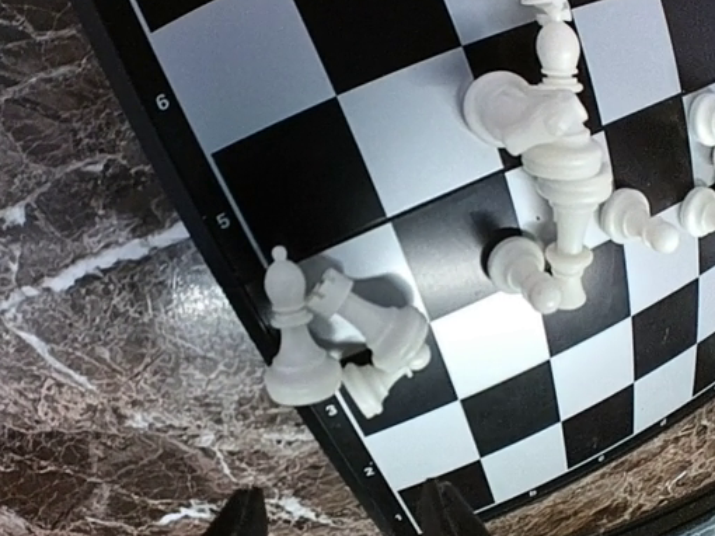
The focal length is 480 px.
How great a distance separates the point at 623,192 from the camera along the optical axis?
11.8 centimetres

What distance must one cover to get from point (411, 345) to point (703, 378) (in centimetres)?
14.4

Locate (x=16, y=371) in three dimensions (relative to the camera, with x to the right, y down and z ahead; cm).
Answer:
(-12.1, 3.8, 13.9)

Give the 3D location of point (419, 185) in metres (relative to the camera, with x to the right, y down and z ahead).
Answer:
(0.015, -0.020, 0.114)

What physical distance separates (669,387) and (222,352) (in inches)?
6.60

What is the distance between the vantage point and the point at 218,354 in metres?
0.14

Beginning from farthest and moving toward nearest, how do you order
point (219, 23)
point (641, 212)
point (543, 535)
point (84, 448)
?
point (543, 535) > point (84, 448) > point (641, 212) > point (219, 23)

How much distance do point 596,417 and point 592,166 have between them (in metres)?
0.10

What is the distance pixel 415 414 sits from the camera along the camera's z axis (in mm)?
144

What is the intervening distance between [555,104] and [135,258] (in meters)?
0.12

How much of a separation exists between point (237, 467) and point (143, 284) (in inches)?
3.17

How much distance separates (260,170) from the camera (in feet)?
0.35

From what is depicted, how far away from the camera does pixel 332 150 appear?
10.8 cm

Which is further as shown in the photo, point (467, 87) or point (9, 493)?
point (9, 493)

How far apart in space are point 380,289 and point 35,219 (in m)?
0.10

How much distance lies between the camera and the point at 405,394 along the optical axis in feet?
0.46

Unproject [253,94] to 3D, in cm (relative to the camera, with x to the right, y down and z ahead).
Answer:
(-2.3, -3.8, 10.0)

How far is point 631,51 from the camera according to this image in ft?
0.34

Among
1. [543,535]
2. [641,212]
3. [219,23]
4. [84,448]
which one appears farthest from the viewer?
[543,535]

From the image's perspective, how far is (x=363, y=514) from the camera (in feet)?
0.61

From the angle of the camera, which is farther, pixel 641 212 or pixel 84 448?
pixel 84 448

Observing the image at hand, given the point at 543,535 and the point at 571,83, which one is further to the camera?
the point at 543,535

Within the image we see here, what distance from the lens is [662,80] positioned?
109 mm
